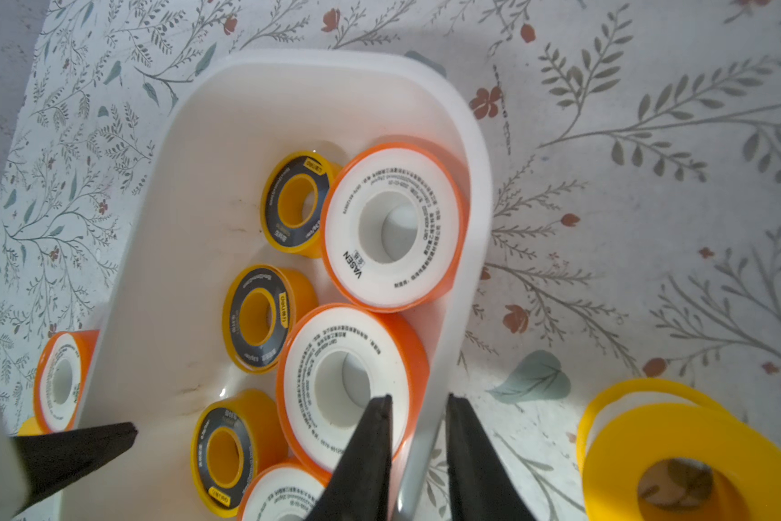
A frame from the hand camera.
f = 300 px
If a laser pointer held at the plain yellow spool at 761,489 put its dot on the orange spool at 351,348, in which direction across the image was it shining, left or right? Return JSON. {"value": "left"}
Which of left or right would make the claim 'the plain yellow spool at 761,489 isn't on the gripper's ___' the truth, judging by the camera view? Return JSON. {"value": "left"}
